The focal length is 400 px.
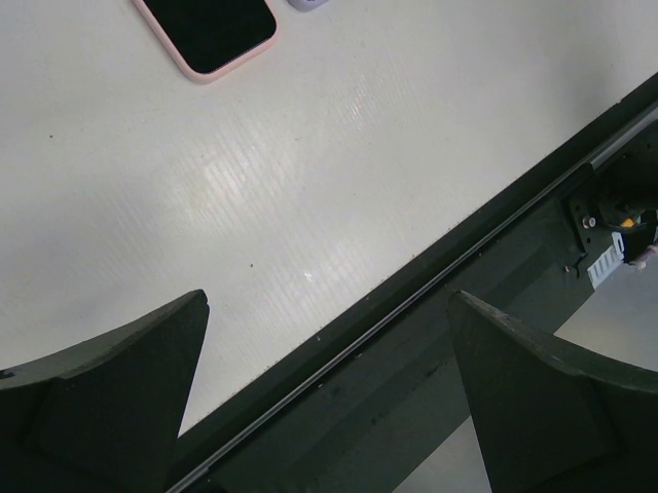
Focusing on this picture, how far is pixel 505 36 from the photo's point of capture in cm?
36.9

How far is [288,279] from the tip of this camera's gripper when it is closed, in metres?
0.155

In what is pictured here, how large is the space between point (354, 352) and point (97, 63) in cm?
26.8

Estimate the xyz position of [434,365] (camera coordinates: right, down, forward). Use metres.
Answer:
(0.092, 0.101, 0.362)

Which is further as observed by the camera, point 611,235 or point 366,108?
point 611,235

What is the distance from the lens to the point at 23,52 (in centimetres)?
22.4

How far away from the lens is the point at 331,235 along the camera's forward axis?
313 mm

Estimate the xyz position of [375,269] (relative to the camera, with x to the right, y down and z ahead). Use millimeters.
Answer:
(36, 14, 333)

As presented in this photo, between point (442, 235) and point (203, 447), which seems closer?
point (203, 447)

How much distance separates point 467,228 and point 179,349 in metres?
0.308

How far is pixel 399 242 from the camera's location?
341mm

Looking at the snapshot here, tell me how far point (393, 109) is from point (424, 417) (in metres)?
0.269

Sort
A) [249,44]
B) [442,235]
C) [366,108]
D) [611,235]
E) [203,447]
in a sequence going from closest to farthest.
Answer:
[249,44]
[203,447]
[366,108]
[442,235]
[611,235]

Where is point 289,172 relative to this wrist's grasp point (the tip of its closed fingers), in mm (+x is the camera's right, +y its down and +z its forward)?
(-29, -76, 145)

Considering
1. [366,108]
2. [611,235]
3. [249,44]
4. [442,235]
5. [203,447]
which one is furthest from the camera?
[611,235]

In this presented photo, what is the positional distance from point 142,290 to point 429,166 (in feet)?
0.801

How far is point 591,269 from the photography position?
441 mm

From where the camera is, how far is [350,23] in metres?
0.304

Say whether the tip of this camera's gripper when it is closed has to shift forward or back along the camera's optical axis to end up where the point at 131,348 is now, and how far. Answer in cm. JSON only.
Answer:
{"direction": "back", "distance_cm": 5.7}

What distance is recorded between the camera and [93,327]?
0.251m

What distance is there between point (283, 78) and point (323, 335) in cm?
19.4

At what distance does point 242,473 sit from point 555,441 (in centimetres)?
27.7

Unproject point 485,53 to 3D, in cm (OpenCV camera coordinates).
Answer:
(13.9, -18.0, 36.1)

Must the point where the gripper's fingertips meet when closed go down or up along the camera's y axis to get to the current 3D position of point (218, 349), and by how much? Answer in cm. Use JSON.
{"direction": "down", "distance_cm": 5.1}

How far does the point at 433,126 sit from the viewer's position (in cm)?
34.5

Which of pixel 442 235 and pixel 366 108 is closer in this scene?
pixel 366 108

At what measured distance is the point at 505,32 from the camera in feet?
1.208
